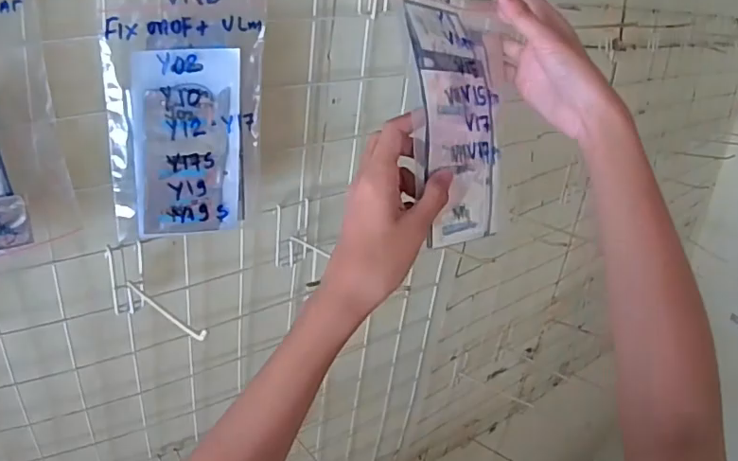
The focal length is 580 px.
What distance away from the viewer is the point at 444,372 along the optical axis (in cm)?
89.5

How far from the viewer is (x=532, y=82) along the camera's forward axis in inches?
16.64

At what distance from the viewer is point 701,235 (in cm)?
144.4

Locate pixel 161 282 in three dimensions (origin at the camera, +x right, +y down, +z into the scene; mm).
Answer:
(-187, 50, 506)

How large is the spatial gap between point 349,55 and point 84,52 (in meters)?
0.240

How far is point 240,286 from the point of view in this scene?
555 millimetres

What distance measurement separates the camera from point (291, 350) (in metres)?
0.332

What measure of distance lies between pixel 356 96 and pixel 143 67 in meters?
0.220

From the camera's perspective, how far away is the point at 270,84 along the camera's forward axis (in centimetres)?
47.4

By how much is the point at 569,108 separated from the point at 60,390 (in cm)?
51.5

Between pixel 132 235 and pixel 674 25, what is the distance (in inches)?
36.46

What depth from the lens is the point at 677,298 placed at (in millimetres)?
312

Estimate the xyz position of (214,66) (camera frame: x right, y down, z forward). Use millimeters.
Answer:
(-111, -118, 399)

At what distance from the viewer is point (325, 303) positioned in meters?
0.335

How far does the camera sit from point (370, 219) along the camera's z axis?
1.132 feet

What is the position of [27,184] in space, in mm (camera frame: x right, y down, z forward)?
(-247, -29, 370)
